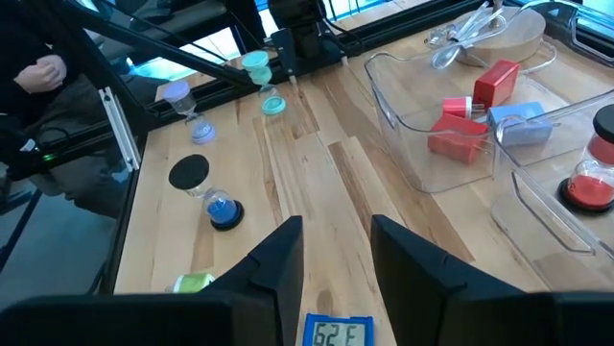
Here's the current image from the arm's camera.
depth check: the red block located at (493,87) vs the blue clock, which is farther
=> red block
narrower than 10 cm, the red block located at (493,87)?
=> Yes
Straight-line distance, the red block located at (493,87) to the blue clock located at (329,331)? Report lengths in cm.
=> 34.4
